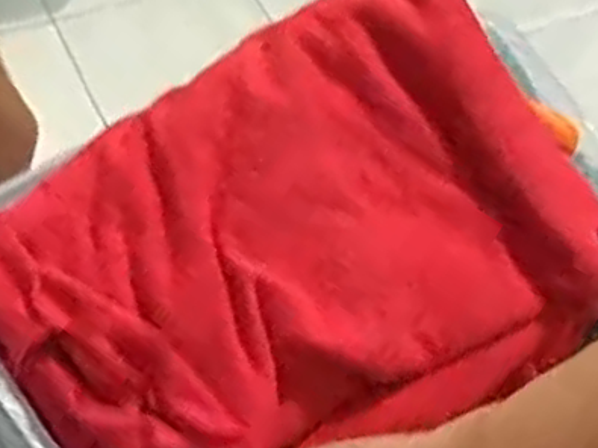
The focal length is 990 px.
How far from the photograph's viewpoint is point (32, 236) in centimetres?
36.7

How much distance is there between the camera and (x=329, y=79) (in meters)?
0.404

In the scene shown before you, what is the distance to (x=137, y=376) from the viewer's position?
1.187 feet

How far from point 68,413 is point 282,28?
6.84 inches

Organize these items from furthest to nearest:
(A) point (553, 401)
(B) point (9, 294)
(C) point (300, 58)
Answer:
1. (C) point (300, 58)
2. (B) point (9, 294)
3. (A) point (553, 401)

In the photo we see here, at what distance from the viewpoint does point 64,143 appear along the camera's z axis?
77.75 inches

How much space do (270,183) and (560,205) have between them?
0.131 metres

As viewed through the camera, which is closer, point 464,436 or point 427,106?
point 464,436

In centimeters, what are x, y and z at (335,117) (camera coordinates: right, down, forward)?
(1.5, -4.3, 40.3)

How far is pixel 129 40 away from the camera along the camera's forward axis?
7.150ft

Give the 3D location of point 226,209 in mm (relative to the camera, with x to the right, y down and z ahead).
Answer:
(-28, -5, 383)

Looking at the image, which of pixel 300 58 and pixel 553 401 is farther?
pixel 300 58

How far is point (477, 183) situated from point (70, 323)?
0.176 metres

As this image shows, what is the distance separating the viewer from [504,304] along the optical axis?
1.340 ft

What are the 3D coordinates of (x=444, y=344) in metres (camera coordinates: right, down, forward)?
(0.059, 0.049, 0.399)

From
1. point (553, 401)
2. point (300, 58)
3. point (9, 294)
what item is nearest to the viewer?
point (553, 401)

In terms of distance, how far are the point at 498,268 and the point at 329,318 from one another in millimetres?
78

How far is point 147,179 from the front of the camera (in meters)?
0.382

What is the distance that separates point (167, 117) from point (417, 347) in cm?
13.5

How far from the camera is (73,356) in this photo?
0.359 meters

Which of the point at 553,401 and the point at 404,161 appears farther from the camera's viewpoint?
the point at 404,161

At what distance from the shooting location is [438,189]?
41.2 cm

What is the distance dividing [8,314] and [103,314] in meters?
0.034
